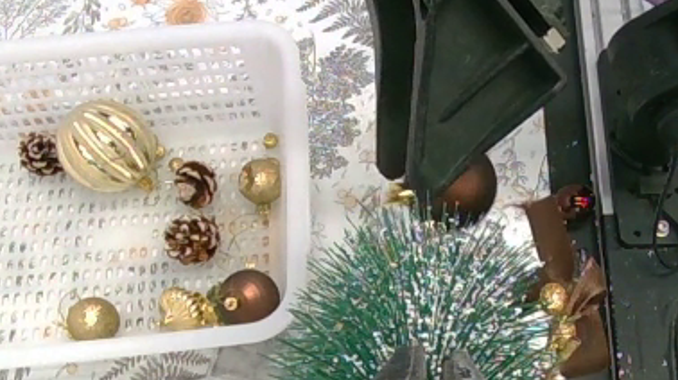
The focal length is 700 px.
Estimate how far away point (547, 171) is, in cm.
62.5
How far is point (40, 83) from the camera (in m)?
0.573
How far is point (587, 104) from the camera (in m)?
0.645
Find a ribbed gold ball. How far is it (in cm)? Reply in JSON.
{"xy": [108, 146], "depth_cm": 55.7}
